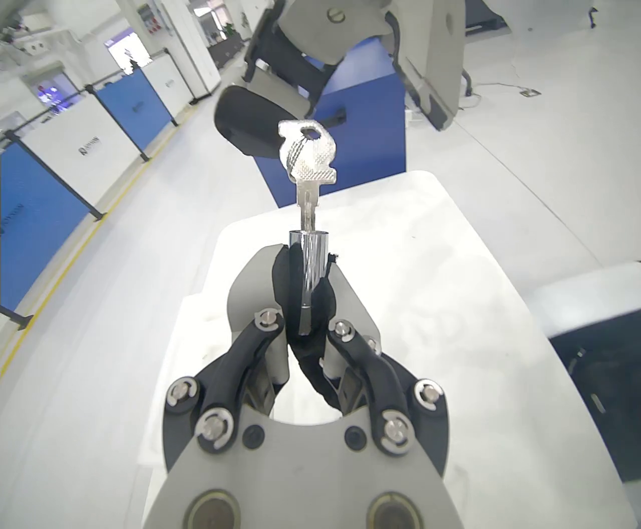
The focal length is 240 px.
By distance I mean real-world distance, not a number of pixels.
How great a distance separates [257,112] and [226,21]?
7.447m

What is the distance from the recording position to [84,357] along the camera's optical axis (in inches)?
57.21

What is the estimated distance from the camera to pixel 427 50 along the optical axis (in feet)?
0.291

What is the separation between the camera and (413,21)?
0.288 feet

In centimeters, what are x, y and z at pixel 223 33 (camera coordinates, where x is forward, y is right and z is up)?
(529.2, -198.1, 553.8)

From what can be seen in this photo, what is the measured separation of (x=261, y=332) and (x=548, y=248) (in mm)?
1427

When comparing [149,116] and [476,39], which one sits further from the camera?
[149,116]

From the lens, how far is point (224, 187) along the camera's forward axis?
7.378 ft

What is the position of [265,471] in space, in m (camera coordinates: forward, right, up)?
(0.053, -0.010, -0.047)

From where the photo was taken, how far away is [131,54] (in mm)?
4157

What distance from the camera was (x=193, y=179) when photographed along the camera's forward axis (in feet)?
8.607

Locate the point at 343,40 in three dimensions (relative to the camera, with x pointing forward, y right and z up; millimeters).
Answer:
(117, 19, 117)

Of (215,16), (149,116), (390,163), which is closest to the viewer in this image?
(390,163)

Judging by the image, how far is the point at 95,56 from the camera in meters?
3.881

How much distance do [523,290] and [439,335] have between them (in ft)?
2.943

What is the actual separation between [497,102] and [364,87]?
2.101m

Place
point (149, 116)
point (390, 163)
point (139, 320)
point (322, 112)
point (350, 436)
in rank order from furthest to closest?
point (149, 116) → point (139, 320) → point (390, 163) → point (322, 112) → point (350, 436)

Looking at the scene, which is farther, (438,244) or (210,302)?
(210,302)

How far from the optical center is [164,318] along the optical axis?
56.58 inches

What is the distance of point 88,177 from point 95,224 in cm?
61.8

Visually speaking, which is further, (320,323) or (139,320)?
(139,320)

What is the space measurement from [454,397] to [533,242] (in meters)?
1.156

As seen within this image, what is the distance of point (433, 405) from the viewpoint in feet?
0.225
